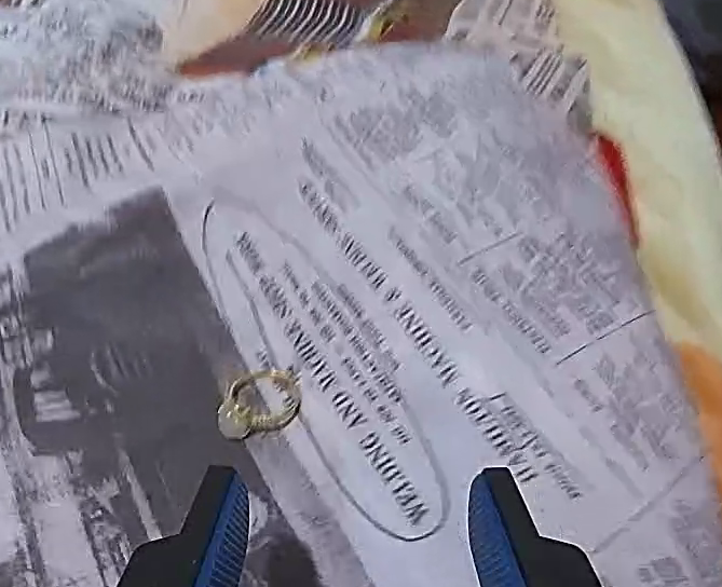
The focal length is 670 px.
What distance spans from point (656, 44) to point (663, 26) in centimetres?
3.6

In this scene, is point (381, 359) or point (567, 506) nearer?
point (567, 506)

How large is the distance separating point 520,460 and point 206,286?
0.351 ft

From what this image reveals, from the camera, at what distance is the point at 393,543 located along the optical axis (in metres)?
0.15

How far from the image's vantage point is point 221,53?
0.31m

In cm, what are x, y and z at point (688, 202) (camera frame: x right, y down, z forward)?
(17.9, -5.1, 33.3)

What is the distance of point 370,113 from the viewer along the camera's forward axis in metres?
0.25

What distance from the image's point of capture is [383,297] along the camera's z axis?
197 mm

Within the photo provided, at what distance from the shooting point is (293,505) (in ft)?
0.50

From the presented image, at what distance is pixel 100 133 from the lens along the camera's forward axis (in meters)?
0.24

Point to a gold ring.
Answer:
[258,405]

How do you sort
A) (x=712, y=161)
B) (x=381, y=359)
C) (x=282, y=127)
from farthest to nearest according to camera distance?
(x=712, y=161) → (x=282, y=127) → (x=381, y=359)

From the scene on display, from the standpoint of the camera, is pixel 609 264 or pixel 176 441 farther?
pixel 609 264

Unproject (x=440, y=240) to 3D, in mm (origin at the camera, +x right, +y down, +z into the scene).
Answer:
(25, -17, 211)

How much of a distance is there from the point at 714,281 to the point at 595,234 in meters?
0.13

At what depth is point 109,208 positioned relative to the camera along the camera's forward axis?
216 millimetres

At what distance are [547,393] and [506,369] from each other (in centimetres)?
1.3

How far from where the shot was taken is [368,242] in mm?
213
